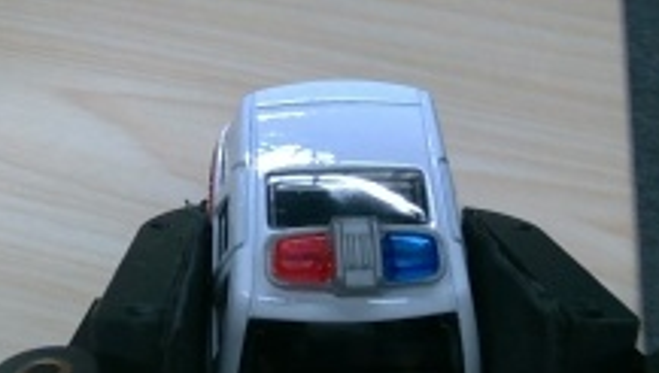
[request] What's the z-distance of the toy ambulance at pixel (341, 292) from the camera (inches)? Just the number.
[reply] 3.1
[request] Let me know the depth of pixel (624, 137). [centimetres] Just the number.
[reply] 17.8
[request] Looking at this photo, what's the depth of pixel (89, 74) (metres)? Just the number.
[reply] 0.167
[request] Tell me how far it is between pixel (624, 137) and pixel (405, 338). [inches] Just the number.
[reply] 4.8
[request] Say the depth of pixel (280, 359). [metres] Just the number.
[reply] 0.079
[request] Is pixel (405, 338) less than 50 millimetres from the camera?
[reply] no
